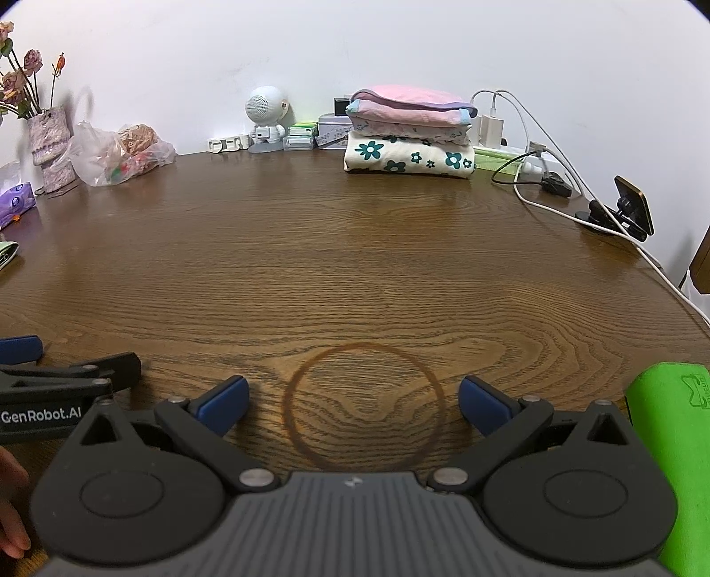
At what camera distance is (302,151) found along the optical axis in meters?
0.556

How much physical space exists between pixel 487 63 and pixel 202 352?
2.185 feet

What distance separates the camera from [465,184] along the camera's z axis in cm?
41.3

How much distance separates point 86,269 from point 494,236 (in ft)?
1.346

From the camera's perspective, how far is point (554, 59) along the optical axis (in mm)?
438

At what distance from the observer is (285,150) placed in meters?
0.570

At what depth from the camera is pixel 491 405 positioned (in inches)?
4.14

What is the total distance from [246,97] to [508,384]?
2.268 feet

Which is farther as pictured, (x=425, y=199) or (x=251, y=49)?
(x=251, y=49)

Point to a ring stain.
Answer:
(364, 406)

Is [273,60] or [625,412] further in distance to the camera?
[273,60]

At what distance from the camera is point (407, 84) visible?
53.3 centimetres

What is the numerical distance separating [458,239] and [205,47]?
66.4 cm

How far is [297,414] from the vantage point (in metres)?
0.150

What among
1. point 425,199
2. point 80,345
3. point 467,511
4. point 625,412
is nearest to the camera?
point 467,511

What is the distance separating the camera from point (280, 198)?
36.6 centimetres

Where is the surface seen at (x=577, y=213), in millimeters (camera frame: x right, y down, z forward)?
(279, -112, 344)

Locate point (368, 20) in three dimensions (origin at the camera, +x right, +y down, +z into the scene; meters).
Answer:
(0.023, -0.528, 0.458)
